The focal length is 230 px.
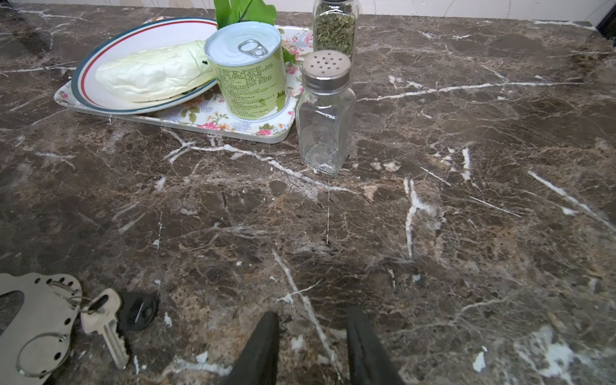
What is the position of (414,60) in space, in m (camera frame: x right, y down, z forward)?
(0.146, -0.169, 0.308)

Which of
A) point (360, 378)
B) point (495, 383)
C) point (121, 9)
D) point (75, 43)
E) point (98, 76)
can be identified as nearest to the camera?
point (360, 378)

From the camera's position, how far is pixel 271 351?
0.077 metres

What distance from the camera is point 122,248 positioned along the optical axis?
190 millimetres

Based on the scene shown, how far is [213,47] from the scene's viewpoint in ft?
0.731

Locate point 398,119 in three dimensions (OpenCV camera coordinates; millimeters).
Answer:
(100, -76, 250)

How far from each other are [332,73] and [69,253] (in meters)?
0.246

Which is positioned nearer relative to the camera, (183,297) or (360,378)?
(360,378)

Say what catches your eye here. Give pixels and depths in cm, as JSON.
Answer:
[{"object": "table", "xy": [481, 202], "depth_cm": 19.3}, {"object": "white plate", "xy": [107, 98], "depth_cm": 26.2}, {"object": "sealed green can", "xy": [247, 72], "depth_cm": 21.1}]

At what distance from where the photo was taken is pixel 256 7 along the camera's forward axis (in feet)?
0.755

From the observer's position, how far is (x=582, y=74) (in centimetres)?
27.5

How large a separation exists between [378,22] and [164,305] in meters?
0.451

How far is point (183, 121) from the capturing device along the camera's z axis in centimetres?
26.2

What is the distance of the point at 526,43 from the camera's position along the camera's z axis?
0.317 metres

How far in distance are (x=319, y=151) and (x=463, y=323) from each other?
15.5cm

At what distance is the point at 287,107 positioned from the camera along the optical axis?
26.5 cm

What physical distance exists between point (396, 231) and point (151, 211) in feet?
0.700

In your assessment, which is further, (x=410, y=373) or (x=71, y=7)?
(x=71, y=7)
